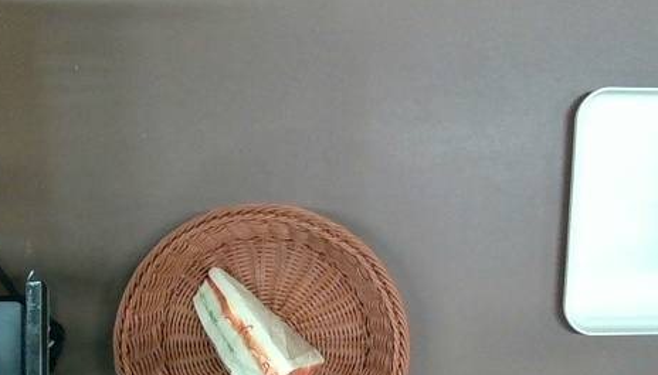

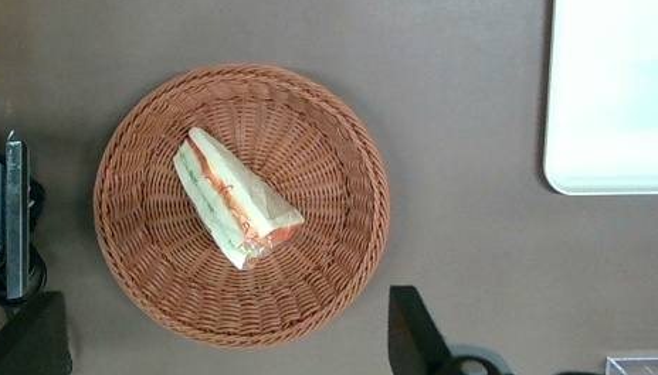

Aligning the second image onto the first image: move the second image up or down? Down
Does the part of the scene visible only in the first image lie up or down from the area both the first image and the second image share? Up
